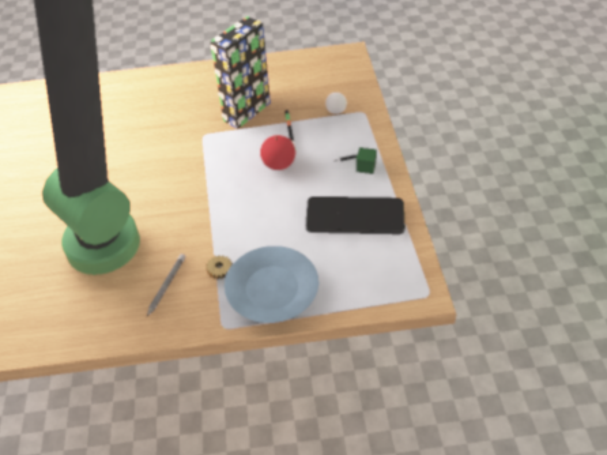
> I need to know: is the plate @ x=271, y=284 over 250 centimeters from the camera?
Nope.
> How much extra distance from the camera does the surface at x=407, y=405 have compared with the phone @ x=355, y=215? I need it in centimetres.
48.1
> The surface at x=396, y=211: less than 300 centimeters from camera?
Yep.
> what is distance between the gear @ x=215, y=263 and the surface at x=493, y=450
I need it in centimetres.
82.8
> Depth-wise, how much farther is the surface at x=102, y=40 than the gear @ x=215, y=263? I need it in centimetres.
157.0
